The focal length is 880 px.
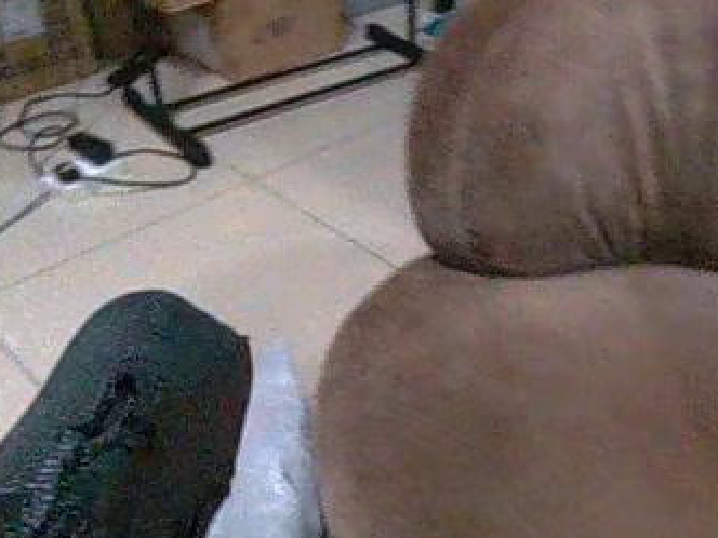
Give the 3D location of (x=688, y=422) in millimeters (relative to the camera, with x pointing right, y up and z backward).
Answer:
(249, -117, -637)

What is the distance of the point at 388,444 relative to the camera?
0.671 metres

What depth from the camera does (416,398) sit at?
0.697 meters

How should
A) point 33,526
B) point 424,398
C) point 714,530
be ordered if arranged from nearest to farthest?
point 33,526 < point 714,530 < point 424,398

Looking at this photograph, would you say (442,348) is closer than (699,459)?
No

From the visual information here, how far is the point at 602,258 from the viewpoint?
0.846m

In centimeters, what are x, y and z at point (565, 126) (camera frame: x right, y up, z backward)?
(18.7, 12.9, -77.7)

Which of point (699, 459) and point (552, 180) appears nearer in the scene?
point (699, 459)

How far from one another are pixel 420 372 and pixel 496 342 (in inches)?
2.78

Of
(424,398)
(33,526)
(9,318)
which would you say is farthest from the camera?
(9,318)

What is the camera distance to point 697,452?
61.0 cm

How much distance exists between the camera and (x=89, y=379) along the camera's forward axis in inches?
3.11

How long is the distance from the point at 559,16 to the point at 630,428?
14.49 inches

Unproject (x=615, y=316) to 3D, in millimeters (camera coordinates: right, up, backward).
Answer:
(230, -43, -766)

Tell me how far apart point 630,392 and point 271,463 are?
29.0cm

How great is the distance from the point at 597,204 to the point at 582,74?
125 millimetres

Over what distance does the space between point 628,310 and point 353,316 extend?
257mm

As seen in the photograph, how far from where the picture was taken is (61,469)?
69 mm

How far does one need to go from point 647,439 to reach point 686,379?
0.087 meters

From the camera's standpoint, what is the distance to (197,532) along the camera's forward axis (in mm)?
85

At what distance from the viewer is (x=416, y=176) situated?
825 mm

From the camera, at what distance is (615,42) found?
30.10 inches
